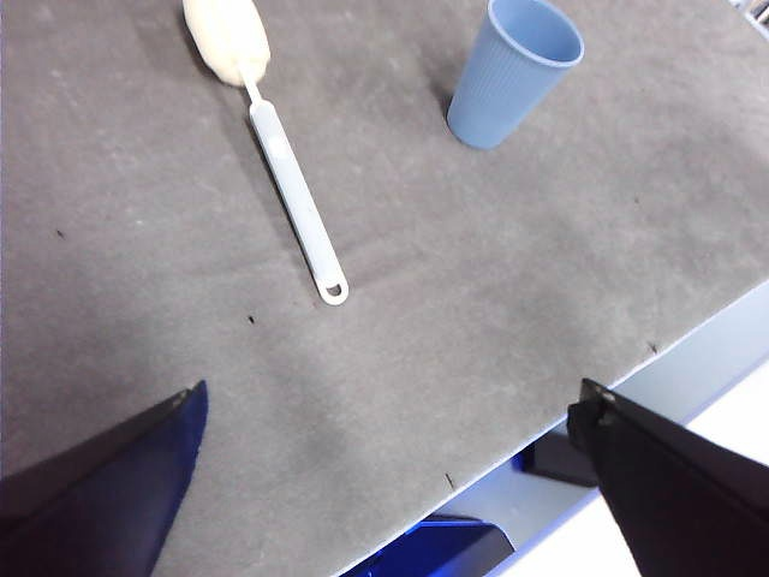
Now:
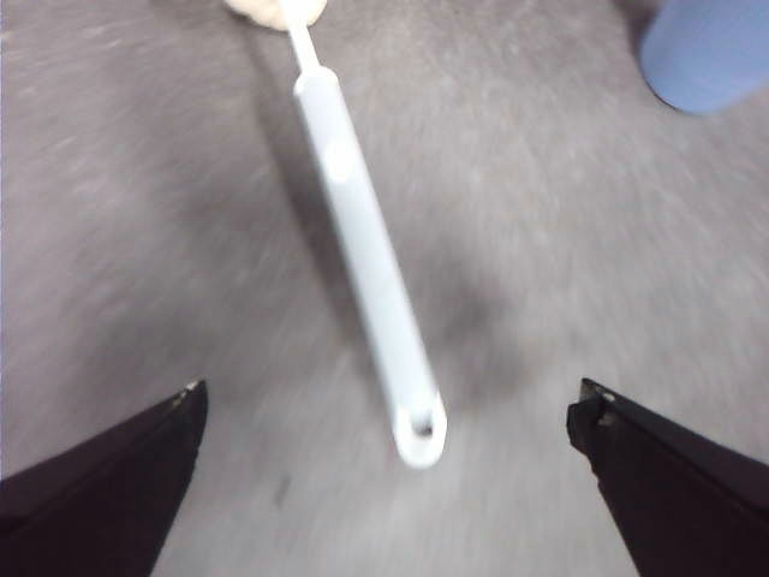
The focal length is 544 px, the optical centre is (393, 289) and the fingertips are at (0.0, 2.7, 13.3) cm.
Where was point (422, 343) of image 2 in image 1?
[331, 246]
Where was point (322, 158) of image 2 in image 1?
[267, 144]
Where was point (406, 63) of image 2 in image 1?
[312, 109]
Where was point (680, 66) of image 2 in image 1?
[468, 119]
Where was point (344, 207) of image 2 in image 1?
[282, 170]
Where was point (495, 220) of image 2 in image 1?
[370, 192]
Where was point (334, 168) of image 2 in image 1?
[275, 150]
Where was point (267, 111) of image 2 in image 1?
[228, 126]
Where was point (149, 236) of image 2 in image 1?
[158, 184]
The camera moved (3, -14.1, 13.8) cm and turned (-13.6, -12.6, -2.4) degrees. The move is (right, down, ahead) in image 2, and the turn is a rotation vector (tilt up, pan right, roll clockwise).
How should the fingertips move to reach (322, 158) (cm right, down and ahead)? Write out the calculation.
Same point in image 1: (267, 144)
Lens distortion: small
Without the rotation = (267, 144) rotated by (13.6, 12.6, 2.4) degrees = (393, -4)
Parallax in y = -4 - 158 = -162 px
Pixels from centre = -4 - 289 = -293 px
Depth = (focal length * move down - pixels from centre * move ahead) / parallax = (544 * (-14.1) - (-293) * 13.8) / (-162) = (-7670.4 - (-4043.4)) / (-162) = -3627 / (-162) = 22.4 cm
Right of the camera = (x - centre x) * depth / focal length = (322 - 393) * 22.4 / 544 = -2.9 cm
Down from the camera = (y - centre y) * depth / focal length = (158 - 289) * 22.4 / 544 = -5.4 cm
Offset = (right, down, depth) - fingertips = (-2.9, -5.4, 22.4) - (0.0, 2.7, 13.3) = (-2.9, -8.1, 9.1) cm
Between the fingers? no
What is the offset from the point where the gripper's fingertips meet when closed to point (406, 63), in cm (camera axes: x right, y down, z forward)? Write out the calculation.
Same point in image 1: (312, 109)
Lens distortion: small
Without the rotation = (312, 109) rotated by (13.6, 12.6, 2.4) degrees = (442, -49)
Parallax in y = -49 - 63 = -112 px
Pixels from centre = -49 - 289 = -338 px
Depth = (focal length * move down - pixels from centre * move ahead) / parallax = (544 * (-14.1) - (-338) * 13.8) / (-112) = (-7670.4 - (-4664.4)) / (-112) = -3006 / (-112) = 26.8 cm
Right of the camera = (x - centre x) * depth / focal length = (406 - 393) * 26.8 / 544 = 0.6 cm
Down from the camera = (y - centre y) * depth / focal length = (63 - 289) * 26.8 / 544 = -11.1 cm
Offset = (right, down, depth) - fingertips = (0.6, -11.1, 26.8) - (0.0, 2.7, 13.3) = (0.6, -13.8, 13.5) cm
Between the fingers? no
